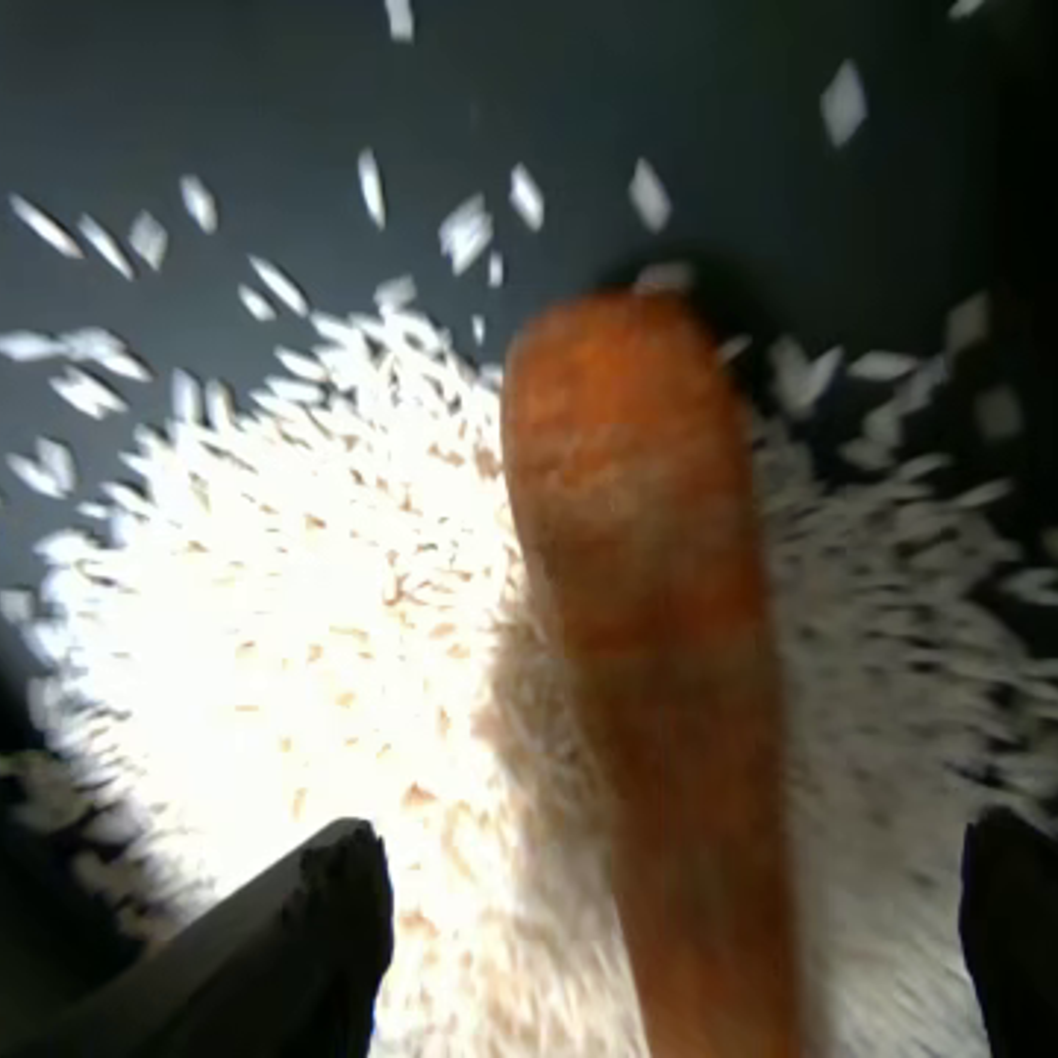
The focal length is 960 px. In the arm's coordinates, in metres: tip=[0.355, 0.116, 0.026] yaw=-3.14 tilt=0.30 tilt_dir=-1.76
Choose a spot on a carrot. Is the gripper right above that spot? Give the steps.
Carrot: pixel (621, 412)
Where the gripper would land: (650, 816)
Gap right in the picture ≈ -0.004 m
Gap up in the picture ≈ 0.045 m
Picture right, in the arm's axes = (cos(yaw), sin(yaw)) = (cos(-3.14), sin(-3.14)) = (-1.000, -0.002)
Picture up, in the arm's axes = (-sin(yaw), cos(yaw)) = (0.002, -1.000)
Move = gap right × picture right + gap up × picture up = -0.004 × (-1.000, -0.002) + 0.045 × (0.002, -1.000) = (0.004, -0.045) m
New position = tip + move = (0.355, 0.116) + (0.004, -0.045) = (0.359, 0.071) m
Distance to move = √(0.004² + (-0.045)²) = 0.045 m
Lined up (within 0.02 m)? 0.045 ≥ 0.02, so no
